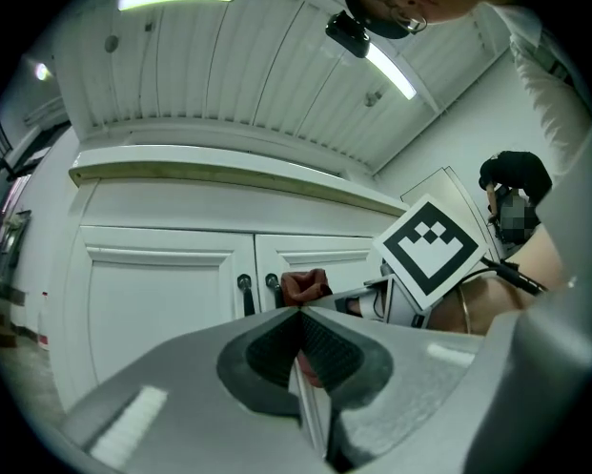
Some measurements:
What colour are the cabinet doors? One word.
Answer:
White
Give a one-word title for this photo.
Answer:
Gripper
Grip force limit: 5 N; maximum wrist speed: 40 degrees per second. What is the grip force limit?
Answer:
The grip force limit is 5 N.
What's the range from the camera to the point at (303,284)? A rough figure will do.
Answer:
~7 inches
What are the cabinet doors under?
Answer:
The cabinet doors are under a countertop.
